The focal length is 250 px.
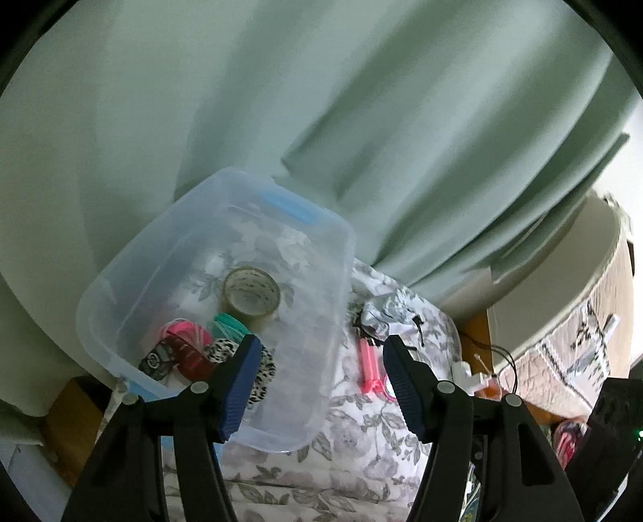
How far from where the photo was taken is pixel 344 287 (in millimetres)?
272

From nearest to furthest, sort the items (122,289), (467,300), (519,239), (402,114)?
(122,289), (402,114), (519,239), (467,300)

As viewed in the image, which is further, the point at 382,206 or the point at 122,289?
the point at 382,206

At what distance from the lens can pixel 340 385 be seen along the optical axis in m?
0.371

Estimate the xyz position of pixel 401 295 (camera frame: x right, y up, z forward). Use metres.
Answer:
(0.153, -0.037, 0.439)

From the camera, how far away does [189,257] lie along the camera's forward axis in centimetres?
36.1

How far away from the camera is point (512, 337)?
1.422ft

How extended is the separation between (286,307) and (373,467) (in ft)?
0.986

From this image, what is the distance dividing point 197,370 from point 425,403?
0.260 meters

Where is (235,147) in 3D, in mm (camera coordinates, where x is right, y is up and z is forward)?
(-131, 203, 339)

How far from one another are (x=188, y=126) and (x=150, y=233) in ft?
0.587

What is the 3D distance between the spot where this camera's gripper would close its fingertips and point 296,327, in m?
0.271

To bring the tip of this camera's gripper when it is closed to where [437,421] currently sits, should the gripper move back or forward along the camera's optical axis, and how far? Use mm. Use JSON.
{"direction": "back", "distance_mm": 67}

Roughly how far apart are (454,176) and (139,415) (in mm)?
518

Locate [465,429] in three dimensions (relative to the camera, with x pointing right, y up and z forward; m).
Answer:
(0.043, -0.045, 0.053)

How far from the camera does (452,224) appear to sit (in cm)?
43.0

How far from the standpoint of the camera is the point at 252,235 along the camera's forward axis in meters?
0.461

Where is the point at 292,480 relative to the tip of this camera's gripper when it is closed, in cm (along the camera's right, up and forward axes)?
(-3.3, -22.6, 10.5)

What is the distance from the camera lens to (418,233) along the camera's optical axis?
0.485 meters

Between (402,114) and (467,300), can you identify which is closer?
(402,114)

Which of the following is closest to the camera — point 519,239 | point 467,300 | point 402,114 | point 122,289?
point 122,289

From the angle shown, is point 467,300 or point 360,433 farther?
point 467,300

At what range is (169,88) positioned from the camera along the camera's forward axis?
199 millimetres

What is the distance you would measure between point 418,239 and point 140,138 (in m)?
0.531

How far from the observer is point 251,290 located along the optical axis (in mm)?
378

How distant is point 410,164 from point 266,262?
1.038 ft

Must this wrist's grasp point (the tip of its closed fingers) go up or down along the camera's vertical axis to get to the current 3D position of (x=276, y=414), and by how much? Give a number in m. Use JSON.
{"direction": "down", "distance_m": 0.150}
